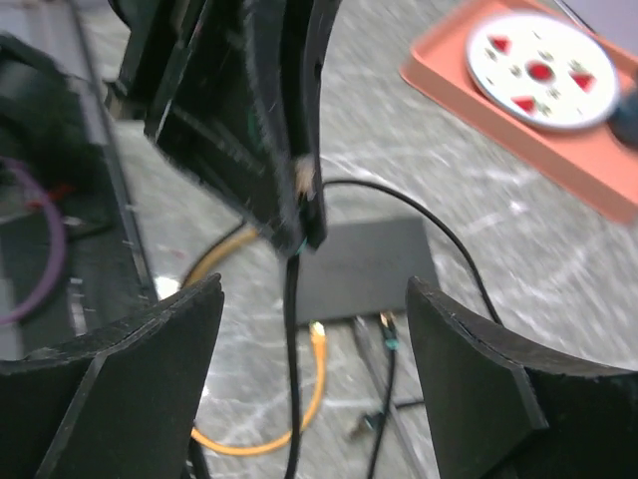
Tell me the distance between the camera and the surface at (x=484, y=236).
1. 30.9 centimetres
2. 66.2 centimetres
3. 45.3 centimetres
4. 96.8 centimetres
3. 45.3 centimetres
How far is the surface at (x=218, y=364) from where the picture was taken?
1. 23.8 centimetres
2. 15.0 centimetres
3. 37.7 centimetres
3. 37.7 centimetres
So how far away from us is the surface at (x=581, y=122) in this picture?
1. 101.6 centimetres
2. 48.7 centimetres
2. 48.7 centimetres
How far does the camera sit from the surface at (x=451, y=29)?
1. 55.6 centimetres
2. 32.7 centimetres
1. 55.6 centimetres
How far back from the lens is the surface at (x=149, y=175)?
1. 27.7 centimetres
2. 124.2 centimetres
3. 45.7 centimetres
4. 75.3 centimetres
3. 45.7 centimetres
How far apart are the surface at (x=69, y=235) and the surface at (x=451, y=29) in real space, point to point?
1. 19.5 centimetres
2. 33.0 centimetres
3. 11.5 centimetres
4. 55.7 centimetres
4. 55.7 centimetres
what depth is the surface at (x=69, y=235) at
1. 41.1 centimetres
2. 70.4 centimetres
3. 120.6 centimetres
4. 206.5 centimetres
1. 41.1 centimetres
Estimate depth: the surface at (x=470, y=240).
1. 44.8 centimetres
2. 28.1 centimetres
1. 44.8 centimetres
